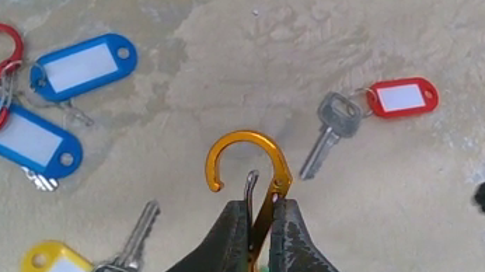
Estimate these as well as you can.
### To stop the yellow tag @ (55, 271) from being pushed sideways into the red tag @ (410, 96), which side of the yellow tag @ (55, 271) should a stopper go on, right or left, as the camera sees it?
A. right B. left
A.

### Copying the photo's arrangement of the red tag @ (410, 96) and the yellow tag @ (55, 271) onto a shelf, which side would the yellow tag @ (55, 271) occupy, left or right?
A. left B. right
A.

